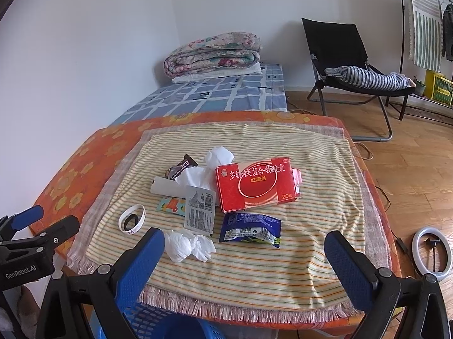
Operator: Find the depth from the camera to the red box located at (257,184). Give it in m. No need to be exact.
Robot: 0.33 m.
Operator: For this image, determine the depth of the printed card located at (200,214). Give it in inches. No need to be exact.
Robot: 12 in.
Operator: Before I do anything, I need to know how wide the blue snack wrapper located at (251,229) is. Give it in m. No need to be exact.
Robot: 0.05 m.
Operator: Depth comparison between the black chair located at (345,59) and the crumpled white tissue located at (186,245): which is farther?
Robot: The black chair.
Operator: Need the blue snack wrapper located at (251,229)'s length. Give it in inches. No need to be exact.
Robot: 4 in.
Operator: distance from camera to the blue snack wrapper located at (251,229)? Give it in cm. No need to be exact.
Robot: 29 cm.
